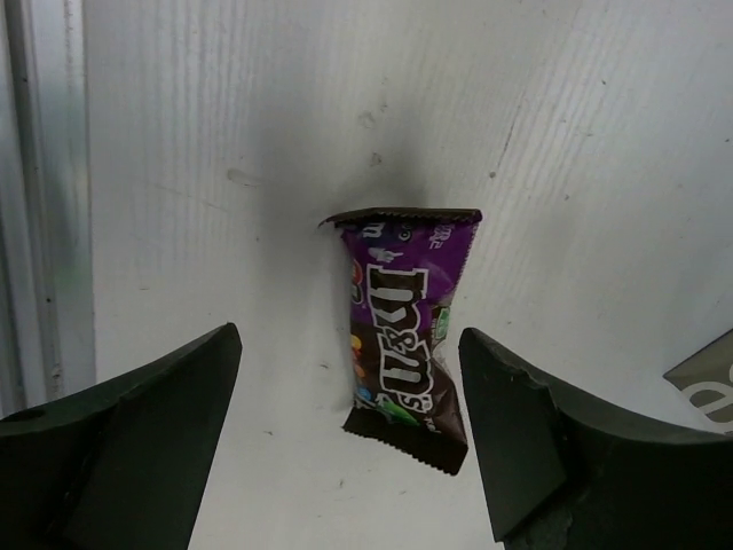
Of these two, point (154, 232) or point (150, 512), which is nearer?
point (150, 512)

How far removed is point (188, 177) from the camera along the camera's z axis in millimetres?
169

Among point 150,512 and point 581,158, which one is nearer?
point 150,512

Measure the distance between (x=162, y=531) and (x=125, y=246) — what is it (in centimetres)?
12.3

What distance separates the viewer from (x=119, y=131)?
16.0cm

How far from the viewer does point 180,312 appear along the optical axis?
195 millimetres

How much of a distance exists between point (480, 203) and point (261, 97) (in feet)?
0.306

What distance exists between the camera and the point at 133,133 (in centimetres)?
16.1

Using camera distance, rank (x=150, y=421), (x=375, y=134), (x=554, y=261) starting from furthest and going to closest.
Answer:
(x=554, y=261), (x=375, y=134), (x=150, y=421)

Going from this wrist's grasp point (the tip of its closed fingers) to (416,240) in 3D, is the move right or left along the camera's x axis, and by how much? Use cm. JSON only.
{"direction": "right", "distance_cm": 2.3}

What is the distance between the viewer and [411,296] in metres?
0.161

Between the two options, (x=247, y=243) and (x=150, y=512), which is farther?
(x=247, y=243)

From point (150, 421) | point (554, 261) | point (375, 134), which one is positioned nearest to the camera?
point (150, 421)

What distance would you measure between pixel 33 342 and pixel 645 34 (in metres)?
0.274

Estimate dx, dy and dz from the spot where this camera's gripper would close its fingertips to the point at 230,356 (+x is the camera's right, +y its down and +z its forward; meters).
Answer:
(-0.035, 0.006, -0.012)

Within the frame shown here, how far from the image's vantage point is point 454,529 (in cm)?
27.9

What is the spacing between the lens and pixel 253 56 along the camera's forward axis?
0.500 feet

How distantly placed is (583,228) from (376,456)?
157mm

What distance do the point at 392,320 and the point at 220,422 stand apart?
0.229ft

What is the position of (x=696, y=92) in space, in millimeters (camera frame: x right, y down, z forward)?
(126, -72, 169)

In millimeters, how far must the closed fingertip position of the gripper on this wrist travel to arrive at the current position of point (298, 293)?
53

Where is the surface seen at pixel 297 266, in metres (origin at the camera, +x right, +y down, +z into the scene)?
(-0.029, -0.006, 0.189)

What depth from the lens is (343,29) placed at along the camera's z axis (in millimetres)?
151

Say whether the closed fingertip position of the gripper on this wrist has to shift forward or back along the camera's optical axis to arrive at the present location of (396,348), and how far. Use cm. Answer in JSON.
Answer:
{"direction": "forward", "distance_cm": 2.5}

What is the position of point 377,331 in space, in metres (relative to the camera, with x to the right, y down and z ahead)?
(0.004, 0.019, 0.174)

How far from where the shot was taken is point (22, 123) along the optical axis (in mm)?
157

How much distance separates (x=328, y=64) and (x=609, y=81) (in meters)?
0.104
